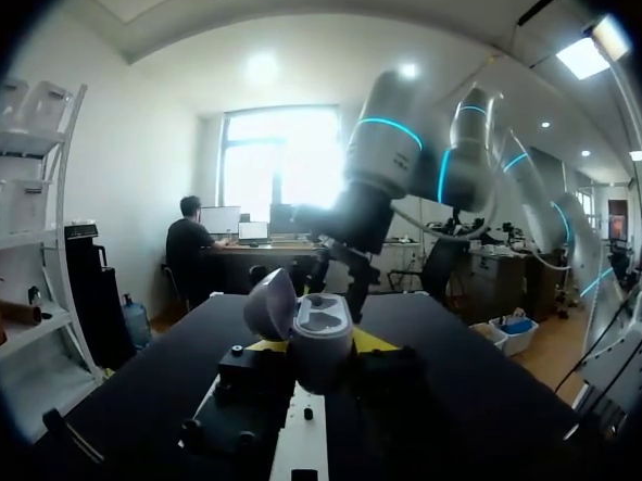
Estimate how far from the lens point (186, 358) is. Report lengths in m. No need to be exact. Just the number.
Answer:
0.3
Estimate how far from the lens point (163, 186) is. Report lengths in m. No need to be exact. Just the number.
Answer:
2.1
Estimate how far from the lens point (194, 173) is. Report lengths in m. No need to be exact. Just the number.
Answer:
2.7
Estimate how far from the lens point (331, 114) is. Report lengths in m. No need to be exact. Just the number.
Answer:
2.7
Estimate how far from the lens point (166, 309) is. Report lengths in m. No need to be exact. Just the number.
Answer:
2.1
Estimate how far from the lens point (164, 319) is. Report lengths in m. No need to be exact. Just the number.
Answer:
1.9
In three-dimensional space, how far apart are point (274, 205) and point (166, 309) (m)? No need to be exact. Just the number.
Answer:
1.8
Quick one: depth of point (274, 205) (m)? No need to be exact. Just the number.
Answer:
2.6
